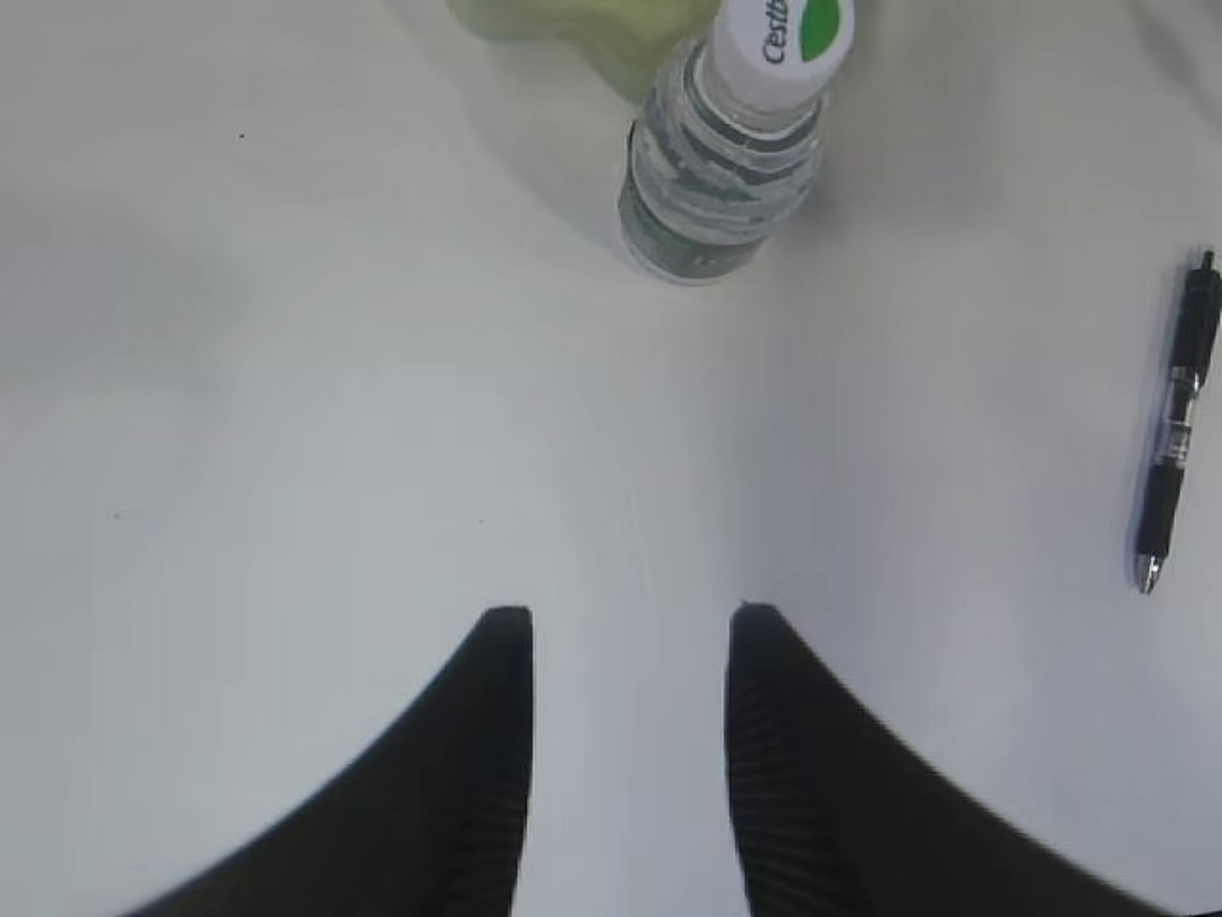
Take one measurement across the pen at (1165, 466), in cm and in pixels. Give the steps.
Physical size ≈ 14.8 cm
Opposite edges: (1139, 590), (1212, 252)
Size in the image = √((1212 - 1139)² + (590 - 252)²) = 346 px
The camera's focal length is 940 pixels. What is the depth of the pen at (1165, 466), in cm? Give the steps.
Depth = focal length · physical size / size in the image = 940 · 14.8 / 346 = 40.2 cm
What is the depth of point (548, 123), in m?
0.398
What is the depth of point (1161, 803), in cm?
39.6
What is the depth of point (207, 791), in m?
0.378
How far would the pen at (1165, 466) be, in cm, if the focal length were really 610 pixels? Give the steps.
Depth = focal length · physical size / size in the image = 610 · 14.8 / 346 = 26.1 cm
